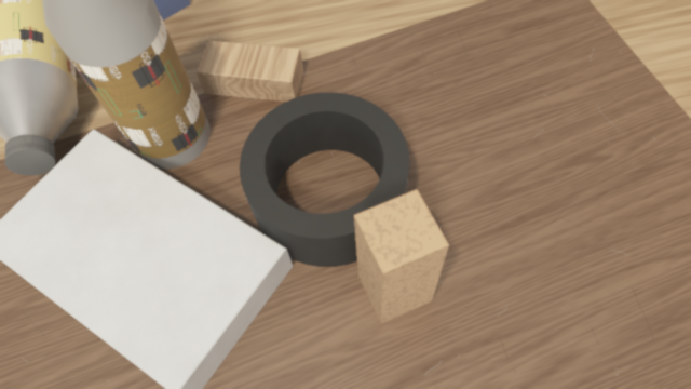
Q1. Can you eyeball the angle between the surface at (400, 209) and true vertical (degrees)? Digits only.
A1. 90

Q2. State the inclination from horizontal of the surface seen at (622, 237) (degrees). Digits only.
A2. 0

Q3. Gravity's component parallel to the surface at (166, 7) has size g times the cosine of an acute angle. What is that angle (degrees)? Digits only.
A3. 0

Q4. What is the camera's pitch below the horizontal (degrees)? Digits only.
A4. 62

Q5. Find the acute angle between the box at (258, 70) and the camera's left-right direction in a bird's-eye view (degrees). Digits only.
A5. 9

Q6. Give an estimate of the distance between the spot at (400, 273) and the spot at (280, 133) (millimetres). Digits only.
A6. 138

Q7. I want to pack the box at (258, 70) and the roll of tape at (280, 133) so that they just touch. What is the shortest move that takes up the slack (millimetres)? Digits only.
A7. 33

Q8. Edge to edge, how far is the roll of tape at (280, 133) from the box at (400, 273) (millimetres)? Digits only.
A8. 10

